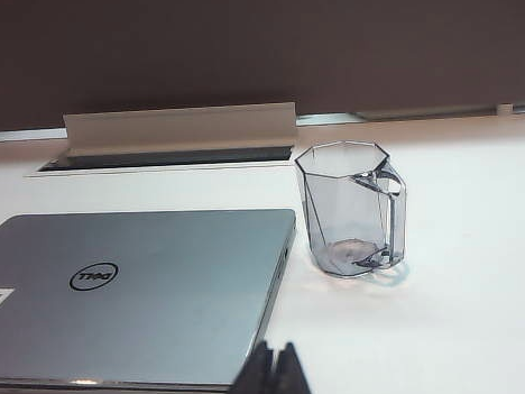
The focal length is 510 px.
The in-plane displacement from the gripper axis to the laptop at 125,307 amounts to 6.1 inches to the left and 9.0 inches down.
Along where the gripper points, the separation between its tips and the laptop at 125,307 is 8.8 inches.
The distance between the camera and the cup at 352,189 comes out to 16.1 inches.
